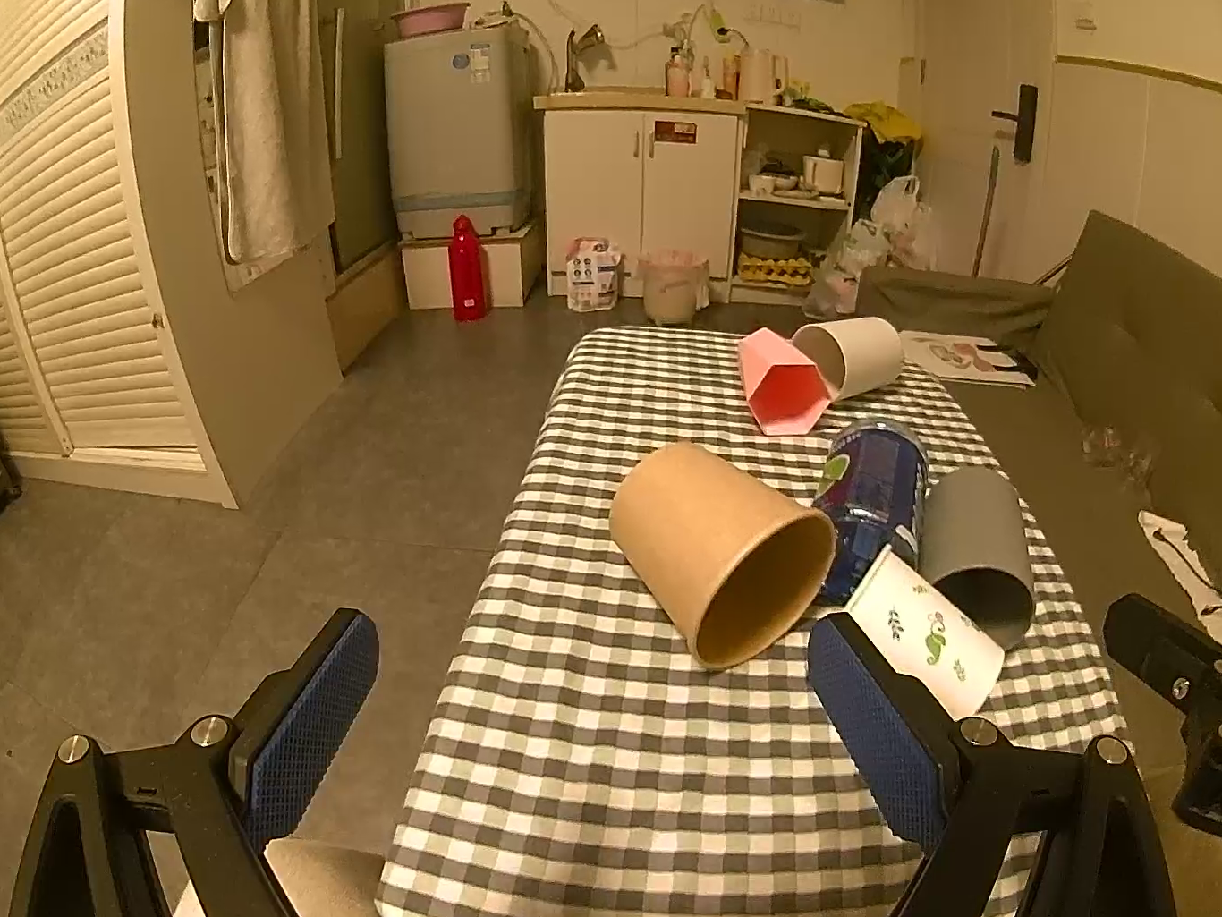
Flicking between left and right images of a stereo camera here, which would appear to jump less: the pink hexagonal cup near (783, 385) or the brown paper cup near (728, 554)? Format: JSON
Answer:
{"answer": "the pink hexagonal cup"}
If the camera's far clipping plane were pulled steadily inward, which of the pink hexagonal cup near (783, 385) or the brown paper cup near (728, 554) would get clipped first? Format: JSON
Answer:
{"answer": "the pink hexagonal cup"}
